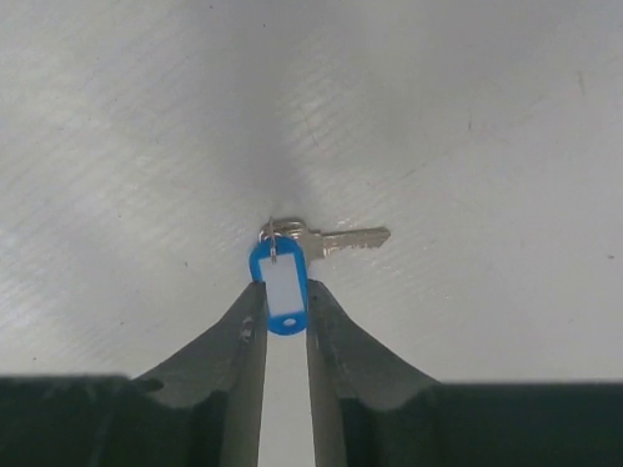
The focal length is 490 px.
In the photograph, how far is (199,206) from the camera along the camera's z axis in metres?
0.181

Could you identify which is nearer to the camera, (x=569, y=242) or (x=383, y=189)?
(x=383, y=189)

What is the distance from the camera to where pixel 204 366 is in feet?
0.272

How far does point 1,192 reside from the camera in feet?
0.547

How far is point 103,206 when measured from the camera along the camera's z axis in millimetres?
175

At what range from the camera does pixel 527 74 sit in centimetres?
17.7

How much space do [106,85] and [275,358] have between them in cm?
13.4

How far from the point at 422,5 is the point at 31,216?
0.155 m

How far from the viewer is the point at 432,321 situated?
0.733 ft

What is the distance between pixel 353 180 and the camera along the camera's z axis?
186 mm

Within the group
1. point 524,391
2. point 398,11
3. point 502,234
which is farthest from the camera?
point 502,234

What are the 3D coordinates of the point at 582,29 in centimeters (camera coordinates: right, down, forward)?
(9.4, -7.1, 17.3)

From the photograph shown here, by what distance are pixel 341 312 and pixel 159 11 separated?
108mm

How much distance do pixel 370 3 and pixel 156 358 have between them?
0.543 feet

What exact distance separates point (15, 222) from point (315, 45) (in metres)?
0.125

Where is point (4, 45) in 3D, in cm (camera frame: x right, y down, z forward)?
(-9.6, -5.8, 14.6)

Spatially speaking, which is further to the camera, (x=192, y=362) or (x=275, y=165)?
(x=275, y=165)

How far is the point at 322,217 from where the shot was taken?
0.627 ft

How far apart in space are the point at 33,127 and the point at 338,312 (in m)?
0.121

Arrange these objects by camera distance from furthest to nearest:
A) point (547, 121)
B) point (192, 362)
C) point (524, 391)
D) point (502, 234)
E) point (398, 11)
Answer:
point (502, 234)
point (547, 121)
point (398, 11)
point (192, 362)
point (524, 391)

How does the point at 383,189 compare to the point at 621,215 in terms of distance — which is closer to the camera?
the point at 383,189

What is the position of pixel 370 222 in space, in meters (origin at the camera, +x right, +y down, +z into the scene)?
(0.023, -0.004, 0.195)

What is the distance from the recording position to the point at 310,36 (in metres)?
0.160
